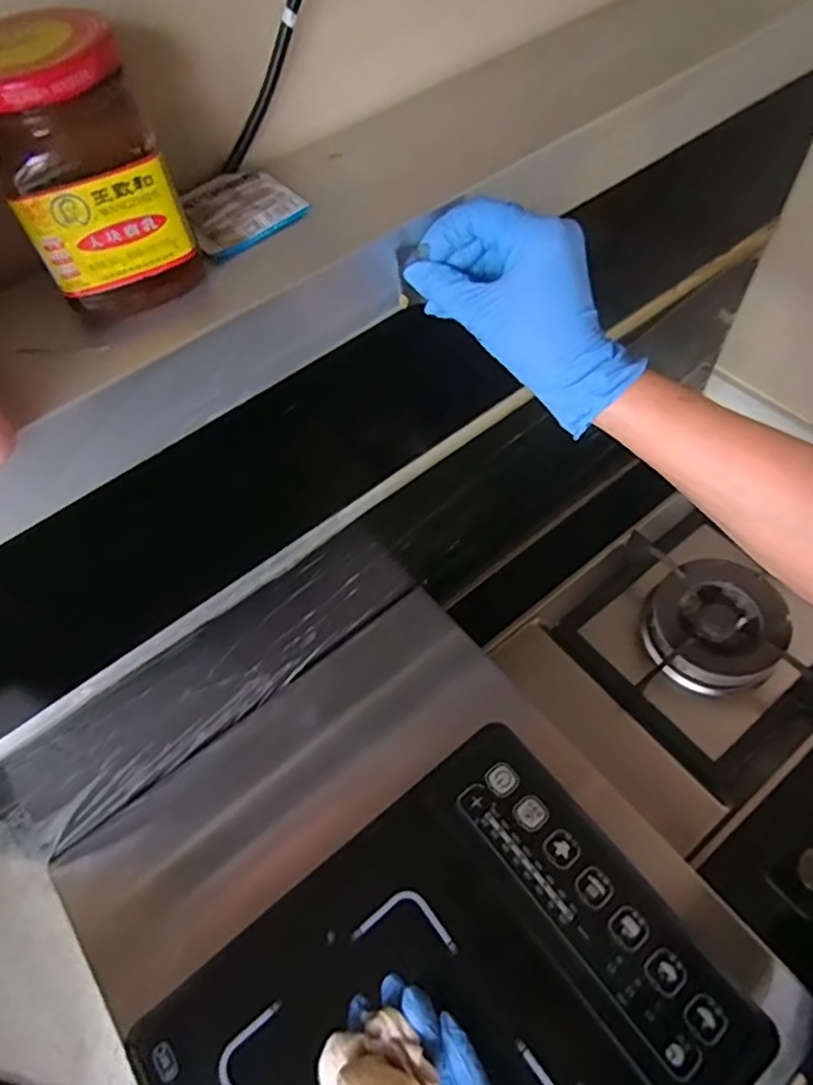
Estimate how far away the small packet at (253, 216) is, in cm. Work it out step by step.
Endpoints: (199, 247), (298, 195)
Physical span ~ 6.3 cm
Span in the image = sqrt((298 - 199)**2 + (247 - 195)**2) = 112 px
Focal length ~ 650 px
Distance = focal length * physical span / span in the image = 650 * 6.3 / 112 = 36.6 cm
